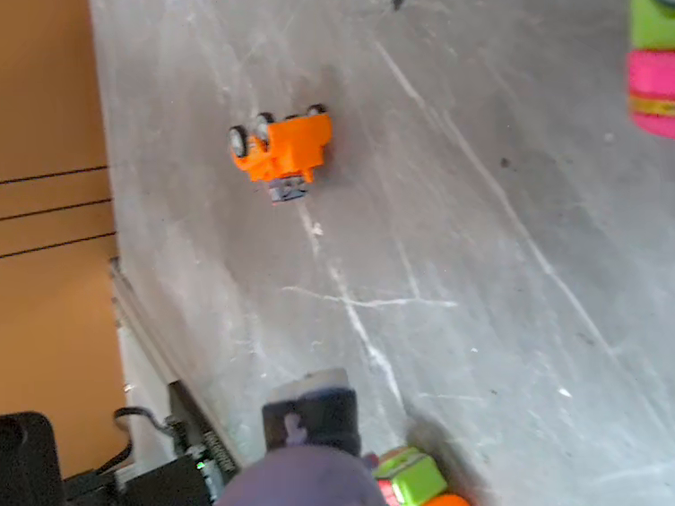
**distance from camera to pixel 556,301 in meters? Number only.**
0.166

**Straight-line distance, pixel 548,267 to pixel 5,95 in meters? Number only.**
0.576

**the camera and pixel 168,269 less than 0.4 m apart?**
No

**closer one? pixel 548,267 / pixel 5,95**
pixel 548,267

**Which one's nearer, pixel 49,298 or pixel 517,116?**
pixel 517,116

